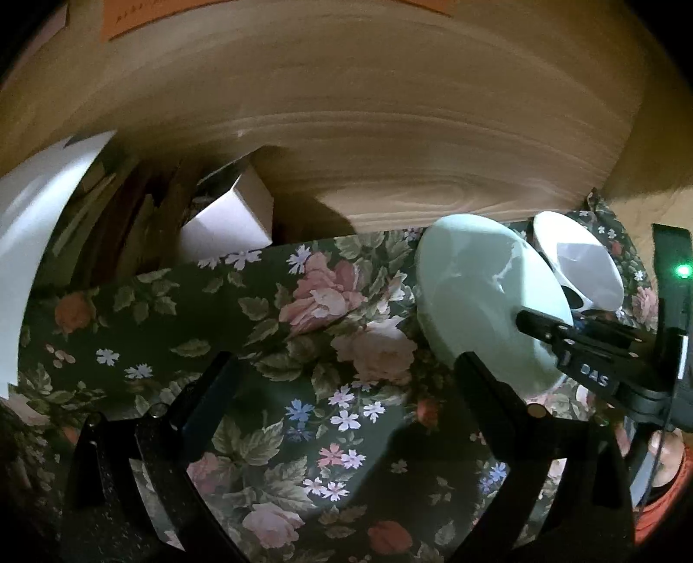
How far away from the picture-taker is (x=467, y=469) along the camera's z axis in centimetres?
12.4

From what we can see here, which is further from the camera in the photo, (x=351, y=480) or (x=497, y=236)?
(x=497, y=236)

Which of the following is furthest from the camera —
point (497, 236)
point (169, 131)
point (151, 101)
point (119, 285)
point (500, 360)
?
point (497, 236)

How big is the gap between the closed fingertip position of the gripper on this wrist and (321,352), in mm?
46

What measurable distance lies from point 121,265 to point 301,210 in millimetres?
140

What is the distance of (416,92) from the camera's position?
0.14 metres

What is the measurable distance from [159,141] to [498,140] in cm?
25.3

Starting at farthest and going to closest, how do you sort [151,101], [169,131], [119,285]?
[169,131] > [151,101] > [119,285]

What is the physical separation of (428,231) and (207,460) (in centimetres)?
22.2

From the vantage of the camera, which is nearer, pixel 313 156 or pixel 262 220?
pixel 262 220

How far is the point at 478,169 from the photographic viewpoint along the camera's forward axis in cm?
19.7

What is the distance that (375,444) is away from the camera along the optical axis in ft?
0.45

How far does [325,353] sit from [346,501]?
99 millimetres

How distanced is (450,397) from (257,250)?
0.15 metres

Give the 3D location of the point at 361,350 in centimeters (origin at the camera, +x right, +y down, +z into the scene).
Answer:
(1.0, 4.8, 17.4)

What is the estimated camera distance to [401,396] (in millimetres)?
155

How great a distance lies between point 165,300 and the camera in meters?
0.09

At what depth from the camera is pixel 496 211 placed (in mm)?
245

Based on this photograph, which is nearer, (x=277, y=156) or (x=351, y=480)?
(x=351, y=480)

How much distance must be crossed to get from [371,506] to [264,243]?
0.16 m

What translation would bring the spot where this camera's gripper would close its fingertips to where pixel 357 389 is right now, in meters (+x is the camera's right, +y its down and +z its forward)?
(0.007, 0.034, 0.026)

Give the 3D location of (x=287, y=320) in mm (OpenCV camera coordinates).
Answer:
(-31, 22, 136)

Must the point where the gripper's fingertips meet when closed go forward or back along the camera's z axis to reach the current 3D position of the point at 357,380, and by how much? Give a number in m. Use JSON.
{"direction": "forward", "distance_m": 0.029}

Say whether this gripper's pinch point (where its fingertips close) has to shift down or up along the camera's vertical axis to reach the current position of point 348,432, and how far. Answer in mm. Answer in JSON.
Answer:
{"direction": "down", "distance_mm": 57}

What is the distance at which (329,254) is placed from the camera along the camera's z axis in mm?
142

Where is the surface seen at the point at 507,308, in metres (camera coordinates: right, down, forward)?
(0.137, 0.025, 0.196)

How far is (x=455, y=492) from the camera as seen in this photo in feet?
0.38
